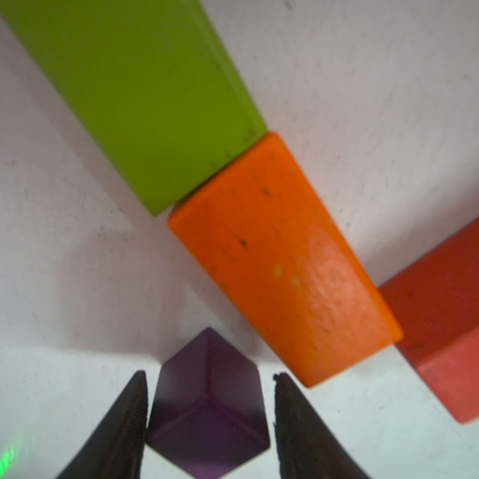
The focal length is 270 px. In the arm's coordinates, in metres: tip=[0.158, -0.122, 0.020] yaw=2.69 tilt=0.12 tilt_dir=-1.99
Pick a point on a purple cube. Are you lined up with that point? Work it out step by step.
Purple cube: pixel (208, 414)
Spot straight below the gripper: (207, 386)
Offset right in the image ≈ 0.000 m
Offset up in the image ≈ 0.007 m (measured parallel to the ground, though from here the point appears below the landing spot)
Image right, in the arm's axes = (cos(yaw), sin(yaw)) = (cos(2.69), sin(2.69)) = (-0.900, 0.436)
Image up, in the arm's axes = (-sin(yaw), cos(yaw)) = (-0.436, -0.900)
Move = offset right * image right + offset up * image up = 0.000 * (-0.900, 0.436) + 0.007 * (-0.436, -0.900) = (-0.003, -0.006) m
Goal = tip + move = (0.158, -0.122) + (-0.003, -0.006) = (0.155, -0.128) m
Length of the move = sqrt((-0.003)^2 + (-0.006)^2) = 0.007 m
Lined up (within 0.02 m)? 0.007 < 0.02, so yes
